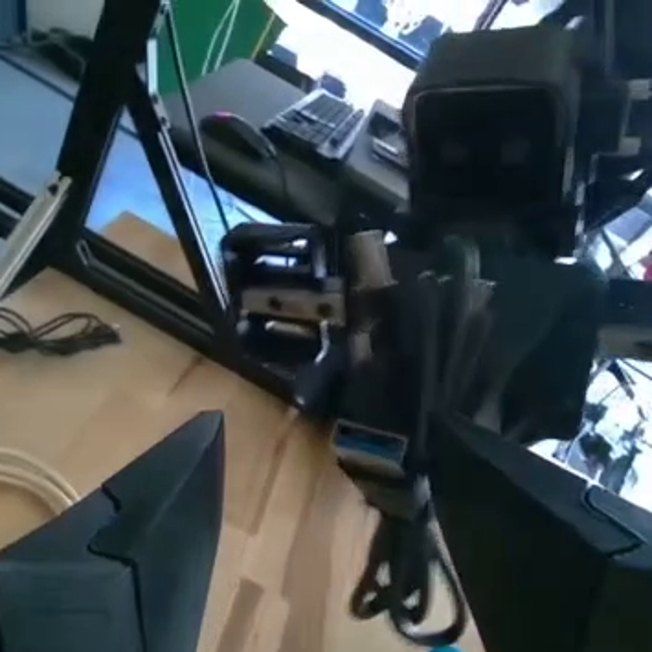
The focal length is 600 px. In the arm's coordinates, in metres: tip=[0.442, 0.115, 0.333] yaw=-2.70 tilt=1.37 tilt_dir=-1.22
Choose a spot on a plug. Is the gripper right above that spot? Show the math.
Plug: at (368, 441)
Going straight down, the gripper lands: below the picture
Offset right in the picture ≈ 0.017 m
Offset up in the picture ≈ 0.018 m
Picture right, in the arm's axes = (cos(yaw), sin(yaw)) = (cos(-2.70), sin(-2.70)) = (-0.904, -0.427)
Picture up, in the arm's axes = (-sin(yaw), cos(yaw)) = (0.427, -0.904)
Move = offset right · picture right + offset up · picture up = 0.017 · (-0.904, -0.427) + 0.018 · (0.427, -0.904) = (-0.008, -0.024) m
New position = tip + move = (0.442, 0.115) + (-0.008, -0.024) = (0.434, 0.091) m
Length of the move = √((-0.008)² + (-0.024)²) = 0.025 m
Lined up (within 0.02 m)? 0.025 ≥ 0.02, so no
